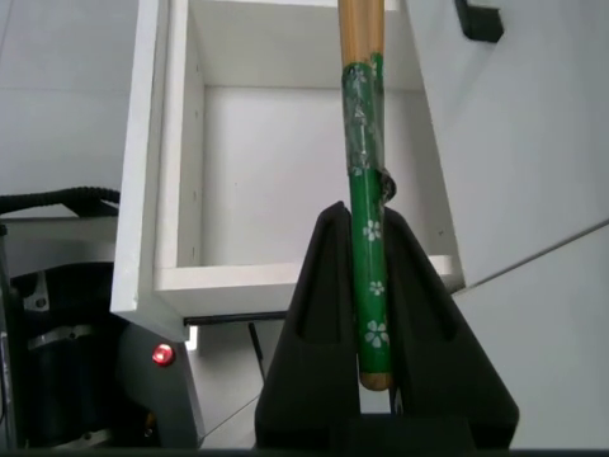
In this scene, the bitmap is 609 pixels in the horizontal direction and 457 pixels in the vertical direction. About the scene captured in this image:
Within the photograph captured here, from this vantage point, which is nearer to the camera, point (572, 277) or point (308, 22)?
point (572, 277)

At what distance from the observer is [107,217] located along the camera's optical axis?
59.6cm

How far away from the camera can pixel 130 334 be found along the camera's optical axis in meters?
0.568

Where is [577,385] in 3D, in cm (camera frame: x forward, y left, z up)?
(17.6, -12.3, -7.0)

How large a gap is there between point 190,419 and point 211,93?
0.409 m

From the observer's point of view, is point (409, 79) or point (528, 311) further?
point (409, 79)

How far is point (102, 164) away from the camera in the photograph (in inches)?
34.53

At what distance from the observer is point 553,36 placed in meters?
0.196

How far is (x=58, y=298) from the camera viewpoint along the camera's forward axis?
0.578 meters

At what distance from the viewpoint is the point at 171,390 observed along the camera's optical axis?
0.545m

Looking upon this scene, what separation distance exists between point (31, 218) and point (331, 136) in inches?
16.56

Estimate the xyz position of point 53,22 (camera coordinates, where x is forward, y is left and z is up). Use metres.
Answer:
(0.998, 0.580, 0.480)

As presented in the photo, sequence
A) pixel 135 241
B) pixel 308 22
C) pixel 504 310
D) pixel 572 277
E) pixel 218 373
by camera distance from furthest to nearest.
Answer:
pixel 218 373 > pixel 308 22 > pixel 135 241 > pixel 504 310 > pixel 572 277

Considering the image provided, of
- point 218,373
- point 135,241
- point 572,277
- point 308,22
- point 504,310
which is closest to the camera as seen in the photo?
point 572,277

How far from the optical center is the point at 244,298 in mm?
361

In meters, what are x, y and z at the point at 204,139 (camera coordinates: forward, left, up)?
(0.497, 0.116, 0.105)

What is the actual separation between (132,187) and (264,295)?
0.133 meters

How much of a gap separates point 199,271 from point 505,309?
0.220 meters

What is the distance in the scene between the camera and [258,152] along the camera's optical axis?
0.498m

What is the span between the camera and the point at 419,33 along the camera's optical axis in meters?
0.376

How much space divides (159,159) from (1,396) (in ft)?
0.680

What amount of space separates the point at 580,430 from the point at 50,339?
60.3 centimetres
